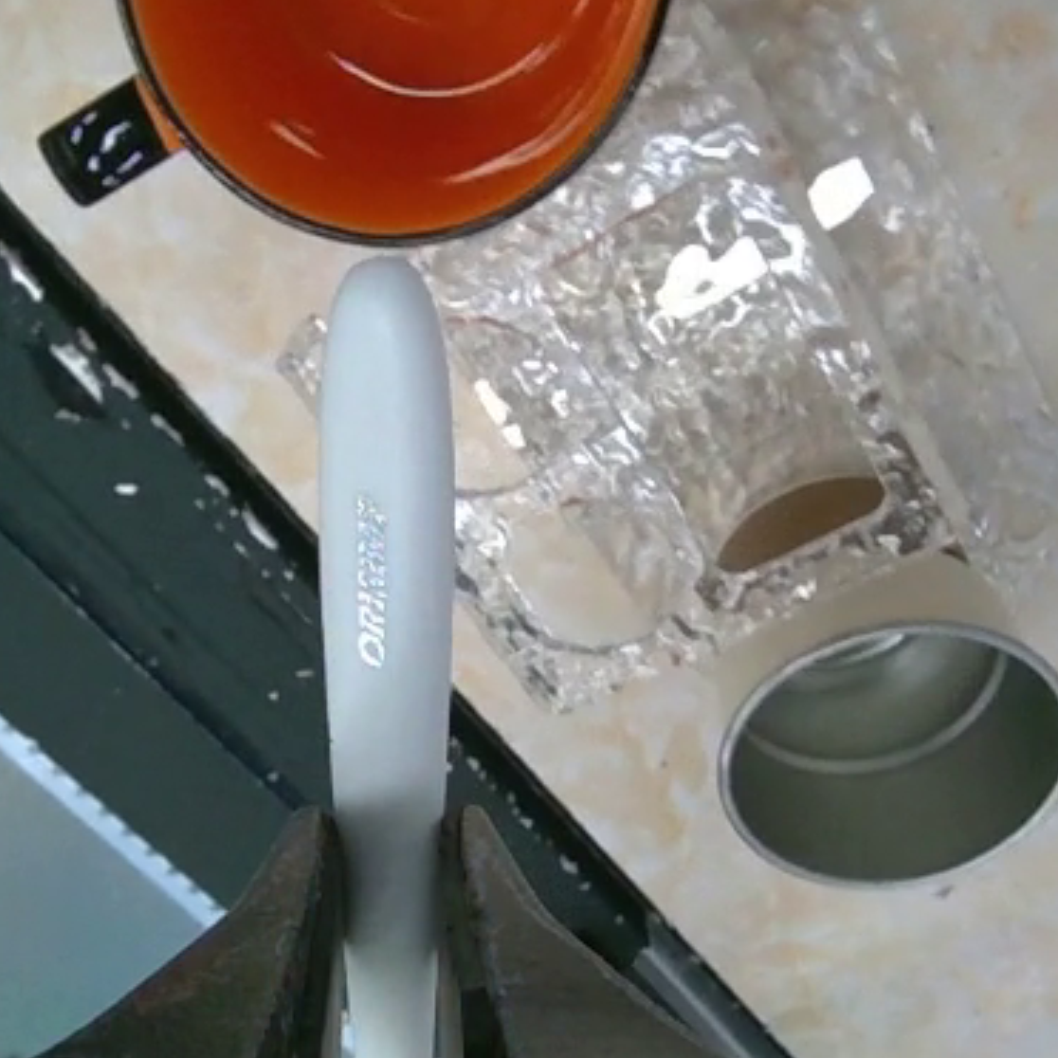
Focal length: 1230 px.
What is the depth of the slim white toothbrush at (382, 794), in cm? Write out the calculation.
Physical span ≈ 1.2 cm
Opposite edges: (334, 794), (445, 794)
Apparent span = 445 − 334 = 111 px
Distance = focal length × physical span / apparent span = 1230 × 1.2 / 111 = 13.3 cm
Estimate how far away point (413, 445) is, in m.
0.124
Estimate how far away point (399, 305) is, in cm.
12.2
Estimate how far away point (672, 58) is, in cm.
27.4
